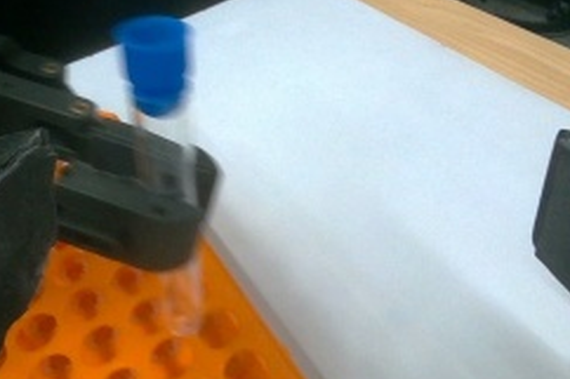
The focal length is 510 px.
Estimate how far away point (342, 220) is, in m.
0.310
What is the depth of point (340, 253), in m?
0.293
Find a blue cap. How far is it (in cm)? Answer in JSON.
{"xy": [149, 36], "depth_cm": 10.9}
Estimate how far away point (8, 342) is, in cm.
22.1
